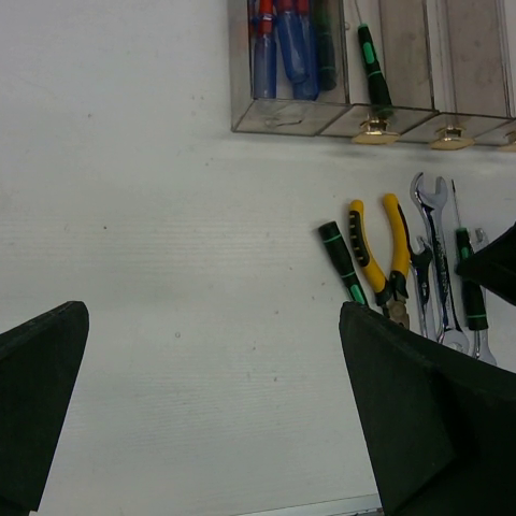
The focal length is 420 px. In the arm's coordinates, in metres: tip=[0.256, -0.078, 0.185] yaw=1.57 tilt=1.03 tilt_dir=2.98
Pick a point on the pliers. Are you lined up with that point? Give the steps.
Pliers: at (389, 290)
Going straight down, the gripper lands at: (163, 313)
Error right in the image ≈ 0.196 m
Error up in the image ≈ 0.017 m
Image right, in the arm's axes = (cos(yaw), sin(yaw)) = (cos(1.57), sin(1.57)) = (0.001, 1.000)
Image up, in the arm's axes = (-sin(yaw), cos(yaw)) = (-1.000, 0.001)
Move = error right × image right + error up × image up = 0.196 × (0.001, 1.000) + 0.017 × (-1.000, 0.001) = (-0.017, 0.196) m
Goal = tip + move = (0.256, -0.078) + (-0.017, 0.196) = (0.239, 0.118) m
Distance to move = √((-0.017)² + 0.196²) = 0.197 m
Lined up (within 0.02 m)? 0.197 ≥ 0.02, so no
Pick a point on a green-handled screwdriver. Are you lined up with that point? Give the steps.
Green-handled screwdriver: at (380, 96)
Going straight down, the gripper lands at: (163, 313)
Error right in the image ≈ 0.193 m
Error up in the image ≈ 0.194 m
Image right, in the arm's axes = (cos(yaw), sin(yaw)) = (cos(1.57), sin(1.57)) = (0.001, 1.000)
Image up, in the arm's axes = (-sin(yaw), cos(yaw)) = (-1.000, 0.001)
Move = error right × image right + error up × image up = 0.193 × (0.001, 1.000) + 0.194 × (-1.000, 0.001) = (-0.194, 0.193) m
Goal = tip + move = (0.256, -0.078) + (-0.194, 0.193) = (0.062, 0.115) m
Distance to move = √((-0.194)² + 0.193²) = 0.274 m
Lined up (within 0.02 m)? 0.274 ≥ 0.02, so no
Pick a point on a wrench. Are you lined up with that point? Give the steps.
Wrench: at (430, 203)
Going straight down, the gripper lands at: (163, 313)
Error right in the image ≈ 0.251 m
Error up in the image ≈ 0.100 m
Image right, in the arm's axes = (cos(yaw), sin(yaw)) = (cos(1.57), sin(1.57)) = (0.001, 1.000)
Image up, in the arm's axes = (-sin(yaw), cos(yaw)) = (-1.000, 0.001)
Move = error right × image right + error up × image up = 0.251 × (0.001, 1.000) + 0.100 × (-1.000, 0.001) = (-0.100, 0.251) m
Goal = tip + move = (0.256, -0.078) + (-0.100, 0.251) = (0.156, 0.173) m
Distance to move = √((-0.100)² + 0.251²) = 0.270 m
Lined up (within 0.02 m)? 0.270 ≥ 0.02, so no
